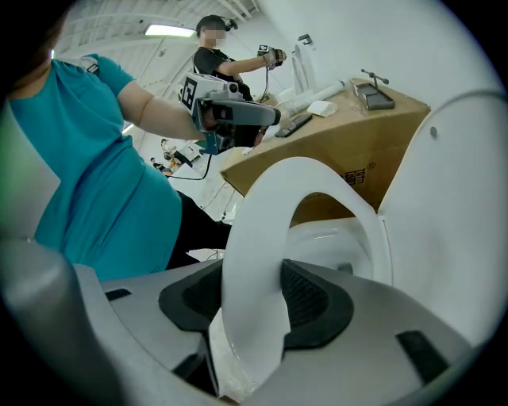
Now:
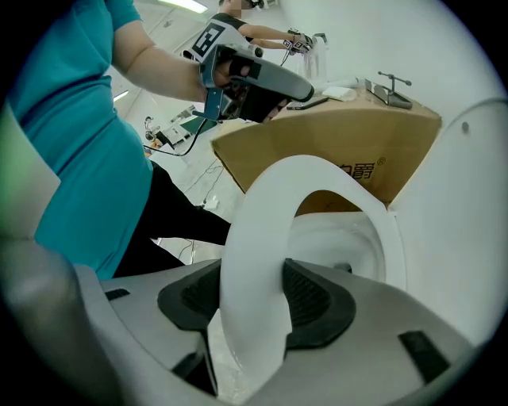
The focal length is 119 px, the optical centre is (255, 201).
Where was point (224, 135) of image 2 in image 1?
[230, 166]
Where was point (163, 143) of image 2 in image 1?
[181, 161]
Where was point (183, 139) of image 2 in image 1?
[199, 155]
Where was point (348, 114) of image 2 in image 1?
[325, 134]
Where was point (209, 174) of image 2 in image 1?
[226, 188]
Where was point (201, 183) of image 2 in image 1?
[220, 196]
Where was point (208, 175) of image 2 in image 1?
[225, 189]
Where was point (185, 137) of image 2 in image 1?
[200, 153]
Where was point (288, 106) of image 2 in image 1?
[275, 133]
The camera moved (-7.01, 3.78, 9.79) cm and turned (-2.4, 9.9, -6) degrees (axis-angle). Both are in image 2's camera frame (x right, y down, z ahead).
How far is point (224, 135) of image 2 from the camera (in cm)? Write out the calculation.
Same point in image 1: (230, 166)
Lens distortion: too large to triangulate
Depth ≈ 34.8 cm
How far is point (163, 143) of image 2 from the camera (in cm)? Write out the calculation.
Same point in image 1: (181, 161)
Lens distortion: too large to triangulate
Depth ≈ 343.8 cm
